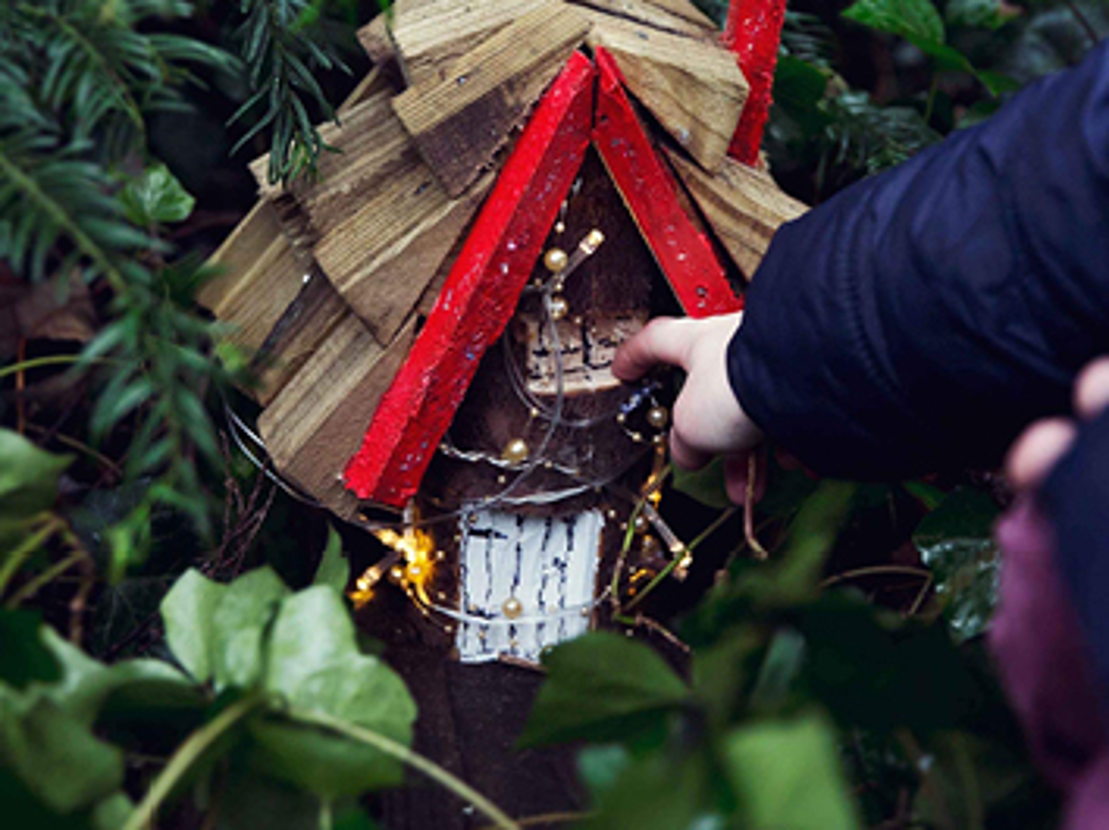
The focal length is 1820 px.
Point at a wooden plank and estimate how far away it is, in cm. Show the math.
Pixel: (477, 292)
Opposite edges: (371, 499), (593, 64)
Size in the image = √((593 - 371)² + (499 - 64)²) = 488 px
Physical size ≈ 17.7 cm
Distance = focal length · physical size / size in the image = 1820 · 17.7 / 488 = 66.0 cm
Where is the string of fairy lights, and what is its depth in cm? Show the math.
Pixel: (524, 465)
Opposite edges: (355, 584), (656, 389)
Size in the image = √((656 - 355)² + (584 - 389)²) = 359 px
Physical size ≈ 14.3 cm
Distance = focal length · physical size / size in the image = 1820 · 14.3 / 359 = 72.5 cm
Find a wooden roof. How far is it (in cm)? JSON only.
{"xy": [443, 167], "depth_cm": 64.7}
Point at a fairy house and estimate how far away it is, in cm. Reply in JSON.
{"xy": [512, 277], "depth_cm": 66.4}
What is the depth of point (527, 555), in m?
0.74
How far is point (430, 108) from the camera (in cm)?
63.6
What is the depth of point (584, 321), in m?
0.71
